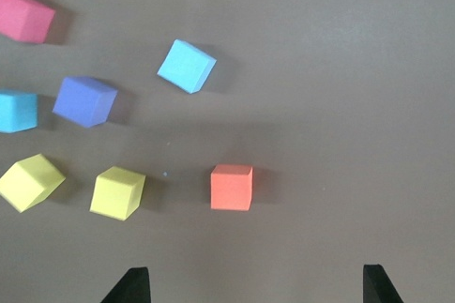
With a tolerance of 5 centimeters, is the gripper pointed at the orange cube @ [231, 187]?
No

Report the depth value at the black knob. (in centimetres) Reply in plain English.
I can't find the black knob in this picture.

